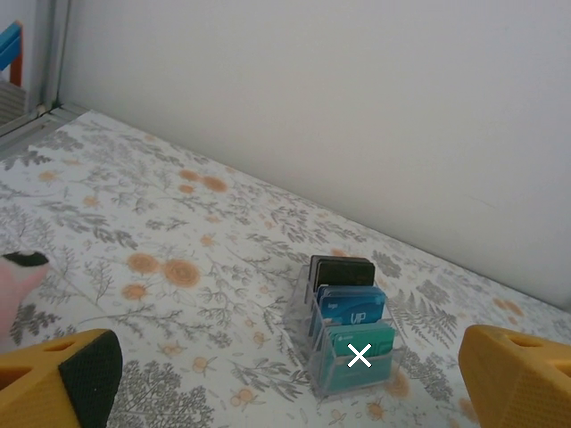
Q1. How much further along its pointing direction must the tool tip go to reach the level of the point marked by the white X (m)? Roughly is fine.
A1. ~0.19 meters

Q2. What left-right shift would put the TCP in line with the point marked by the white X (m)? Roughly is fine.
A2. right: 0.07 meters

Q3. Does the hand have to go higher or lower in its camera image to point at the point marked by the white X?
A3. down

